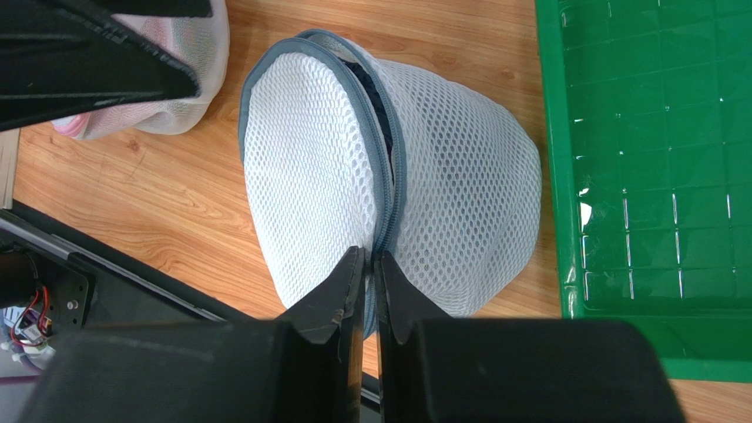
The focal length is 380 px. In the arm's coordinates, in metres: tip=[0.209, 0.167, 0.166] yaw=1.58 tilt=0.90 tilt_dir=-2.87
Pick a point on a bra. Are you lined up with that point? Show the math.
Bra: at (370, 95)
Where the gripper would land if lowered vertically: (435, 228)
Gap right in the picture ≈ -0.001 m
Gap up in the picture ≈ 0.064 m
Picture right, in the arm's axes = (cos(yaw), sin(yaw)) = (cos(1.58), sin(1.58)) = (-0.009, 1.000)
Picture up, in the arm's axes = (-sin(yaw), cos(yaw)) = (-1.000, -0.009)
Move = gap right * picture right + gap up * picture up = -0.001 * (-0.009, 1.000) + 0.064 * (-1.000, -0.009) = (-0.064, -0.002) m
Target = tip + move = (0.209, 0.167) + (-0.064, -0.002) = (0.145, 0.165) m
Length of the move = sqrt((-0.064)^2 + (-0.002)^2) = 0.064 m
Lined up (within 0.02 m)? 0.064 >= 0.02, so no
